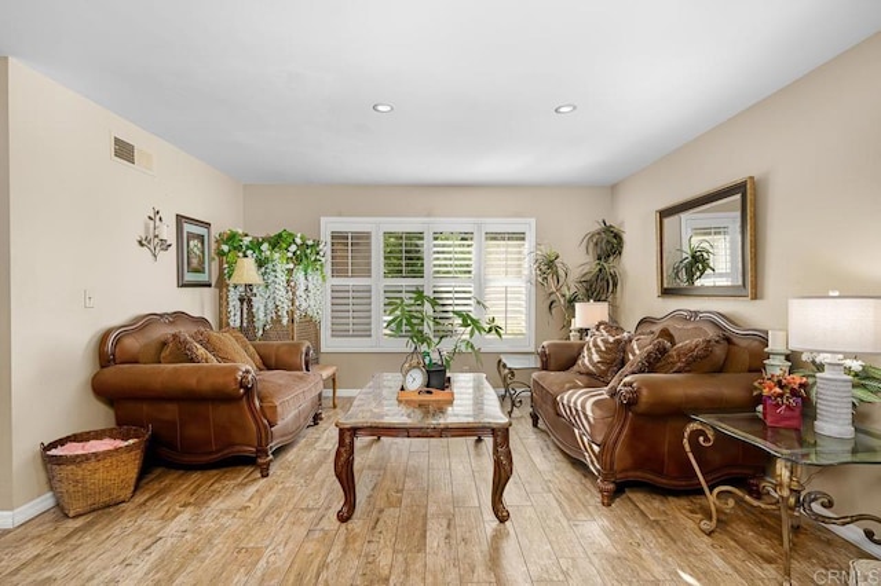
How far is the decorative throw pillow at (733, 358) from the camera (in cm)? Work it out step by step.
Opposite edges: (735, 344), (735, 372)
Physical span: about 18.0 cm
Span in pixels = 372 - 344 = 28 px
Focal length: about 460 px
Distance from the camera = focal length * physical span / span in pixels = 460 * 18.0 / 28 = 295.7 cm
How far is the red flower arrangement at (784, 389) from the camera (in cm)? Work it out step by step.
Opposite edges: (753, 385), (809, 385)
Physical span: about 26.6 cm
Span in pixels = 809 - 753 = 56 px
Distance from the camera = focal length * physical span / span in pixels = 460 * 26.6 / 56 = 218.5 cm
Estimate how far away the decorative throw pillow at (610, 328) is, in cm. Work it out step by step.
Opposite edges: (591, 330), (626, 333)
Physical span: about 32.3 cm
Span in pixels = sqrt((626 - 591)^2 + (333 - 330)^2) = 35 px
Distance from the camera = focal length * physical span / span in pixels = 460 * 32.3 / 35 = 424.5 cm
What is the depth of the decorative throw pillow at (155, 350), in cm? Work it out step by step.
Opposite edges: (138, 362), (170, 335)
Physical span: about 31.6 cm
Span in pixels = sqrt((170 - 138)^2 + (362 - 335)^2) = 42 px
Distance from the camera = focal length * physical span / span in pixels = 460 * 31.6 / 42 = 346.1 cm
